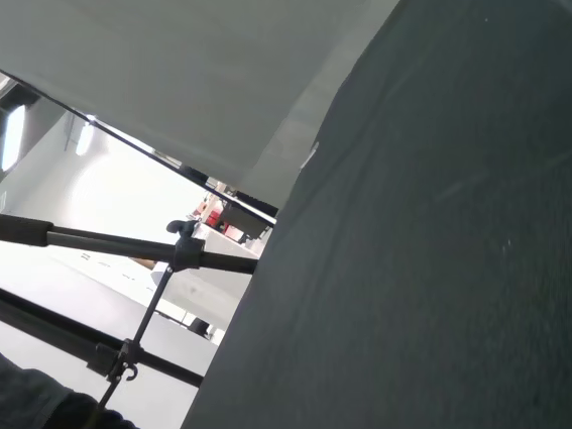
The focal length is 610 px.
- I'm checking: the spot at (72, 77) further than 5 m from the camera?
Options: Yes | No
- No
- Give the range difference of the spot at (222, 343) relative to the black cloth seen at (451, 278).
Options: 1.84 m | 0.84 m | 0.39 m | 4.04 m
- 0.39 m
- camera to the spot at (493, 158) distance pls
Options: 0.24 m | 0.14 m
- 0.24 m
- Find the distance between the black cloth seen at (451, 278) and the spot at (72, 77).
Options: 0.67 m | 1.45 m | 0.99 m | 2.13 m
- 2.13 m
